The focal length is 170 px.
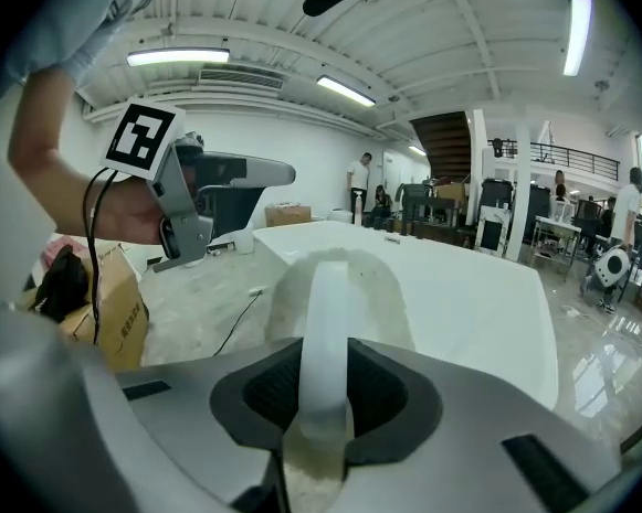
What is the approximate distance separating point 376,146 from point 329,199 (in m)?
2.487

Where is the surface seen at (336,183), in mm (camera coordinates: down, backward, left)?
(-1893, -4118, -390)

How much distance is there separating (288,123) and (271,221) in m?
2.263

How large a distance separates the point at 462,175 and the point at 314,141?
4.181 metres

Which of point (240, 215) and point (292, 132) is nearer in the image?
point (240, 215)

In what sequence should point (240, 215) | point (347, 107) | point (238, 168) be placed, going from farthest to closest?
point (347, 107)
point (240, 215)
point (238, 168)

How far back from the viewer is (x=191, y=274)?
1925mm

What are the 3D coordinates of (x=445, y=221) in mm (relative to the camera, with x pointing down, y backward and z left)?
(-773, -3062, -2702)

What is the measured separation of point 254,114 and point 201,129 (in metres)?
1.055

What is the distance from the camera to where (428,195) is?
3.203 m

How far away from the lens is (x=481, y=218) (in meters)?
1.984

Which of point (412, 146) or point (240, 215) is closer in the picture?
point (240, 215)

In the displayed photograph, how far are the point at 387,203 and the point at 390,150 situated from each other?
2433 millimetres

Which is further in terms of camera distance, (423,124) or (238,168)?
(423,124)

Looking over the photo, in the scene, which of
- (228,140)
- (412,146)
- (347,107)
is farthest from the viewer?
(412,146)

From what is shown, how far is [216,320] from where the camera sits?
3.648 ft

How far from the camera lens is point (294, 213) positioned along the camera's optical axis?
9.206 ft

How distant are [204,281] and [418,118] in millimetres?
5274

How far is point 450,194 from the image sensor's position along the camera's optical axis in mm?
2595

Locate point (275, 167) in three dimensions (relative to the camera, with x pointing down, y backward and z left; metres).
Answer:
(-0.101, -0.173, 0.052)

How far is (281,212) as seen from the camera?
2.740 metres

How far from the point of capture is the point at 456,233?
2693 millimetres

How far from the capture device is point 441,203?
253.9 centimetres
